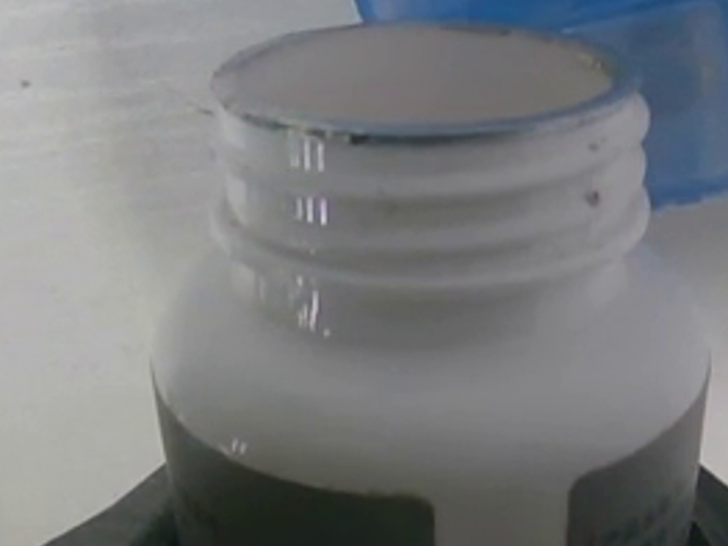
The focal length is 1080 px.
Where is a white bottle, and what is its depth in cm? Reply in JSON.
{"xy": [430, 372], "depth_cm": 8.6}
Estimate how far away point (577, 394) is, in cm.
8.8
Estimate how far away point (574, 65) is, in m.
0.10
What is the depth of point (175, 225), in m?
0.16
